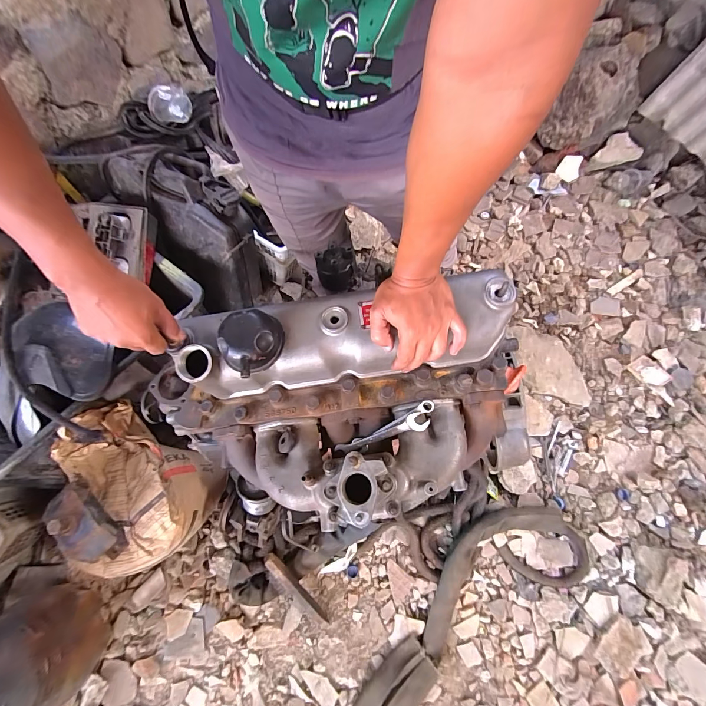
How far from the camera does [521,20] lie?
7.13 inches

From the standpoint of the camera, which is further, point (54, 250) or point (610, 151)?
point (610, 151)

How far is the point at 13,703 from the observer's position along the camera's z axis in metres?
0.603

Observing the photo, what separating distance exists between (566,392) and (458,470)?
783mm

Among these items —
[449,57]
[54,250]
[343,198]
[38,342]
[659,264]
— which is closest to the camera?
[449,57]

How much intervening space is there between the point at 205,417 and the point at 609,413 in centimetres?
115.7

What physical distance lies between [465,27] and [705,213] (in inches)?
67.08

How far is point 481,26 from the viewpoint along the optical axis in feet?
0.619

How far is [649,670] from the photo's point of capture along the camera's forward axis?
824mm

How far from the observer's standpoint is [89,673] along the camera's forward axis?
0.808 metres

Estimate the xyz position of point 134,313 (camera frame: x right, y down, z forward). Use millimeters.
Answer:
(-240, -44, 369)

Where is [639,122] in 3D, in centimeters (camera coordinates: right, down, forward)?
(111.6, -89.6, 130.6)

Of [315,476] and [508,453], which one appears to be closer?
[315,476]

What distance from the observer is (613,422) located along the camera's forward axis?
3.389 ft

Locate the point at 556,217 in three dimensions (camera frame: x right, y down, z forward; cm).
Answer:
(78.2, -51.9, 128.9)

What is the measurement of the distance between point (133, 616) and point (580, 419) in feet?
4.513

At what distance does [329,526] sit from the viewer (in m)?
0.470

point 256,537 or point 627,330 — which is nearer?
point 256,537

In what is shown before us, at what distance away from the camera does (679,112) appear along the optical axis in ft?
3.918

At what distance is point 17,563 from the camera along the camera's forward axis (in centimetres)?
87.1

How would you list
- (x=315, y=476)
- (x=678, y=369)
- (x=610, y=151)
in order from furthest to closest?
1. (x=610, y=151)
2. (x=678, y=369)
3. (x=315, y=476)

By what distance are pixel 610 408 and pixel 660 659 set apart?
62.7cm

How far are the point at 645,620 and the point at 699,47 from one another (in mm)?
1760
